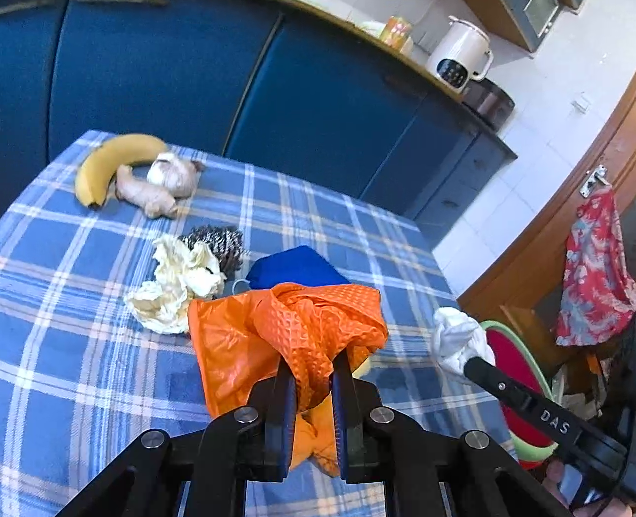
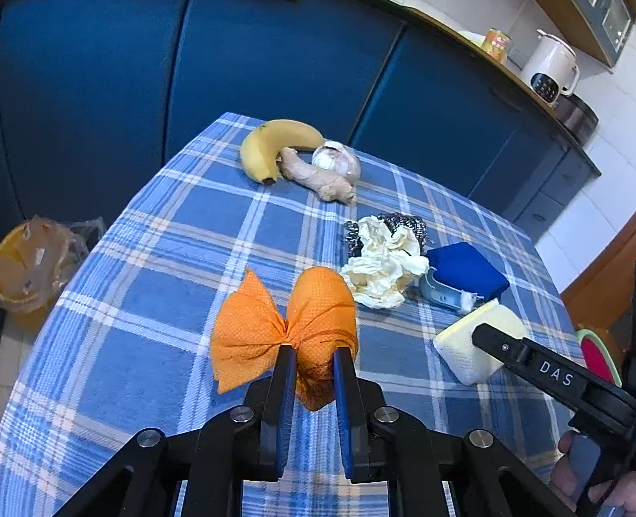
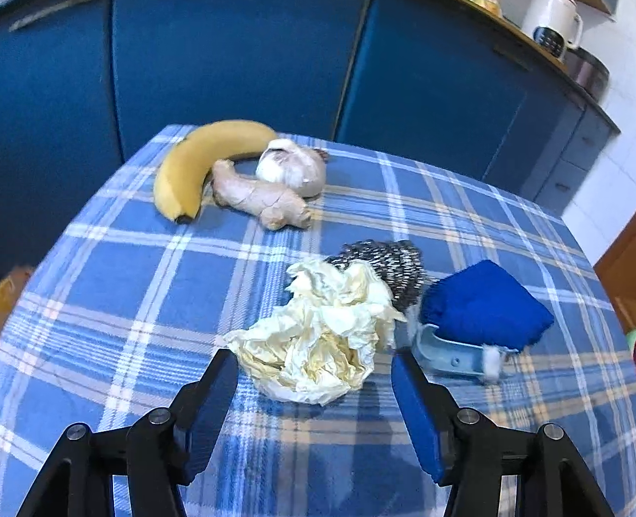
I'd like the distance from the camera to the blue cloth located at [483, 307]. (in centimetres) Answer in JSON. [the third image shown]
{"estimate_cm": 16.1}
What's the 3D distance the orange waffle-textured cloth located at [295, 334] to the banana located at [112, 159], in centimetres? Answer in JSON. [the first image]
{"estimate_cm": 28.4}
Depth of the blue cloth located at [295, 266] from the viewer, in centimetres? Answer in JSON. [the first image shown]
{"estimate_cm": 26.5}
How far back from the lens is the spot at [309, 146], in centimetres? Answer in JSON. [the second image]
{"estimate_cm": 34.7}
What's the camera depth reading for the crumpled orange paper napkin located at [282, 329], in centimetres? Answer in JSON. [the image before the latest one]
{"estimate_cm": 12.9}
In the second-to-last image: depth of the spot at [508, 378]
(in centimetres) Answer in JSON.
{"estimate_cm": 21.6}
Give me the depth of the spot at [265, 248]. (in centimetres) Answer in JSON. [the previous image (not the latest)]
{"estimate_cm": 22.8}
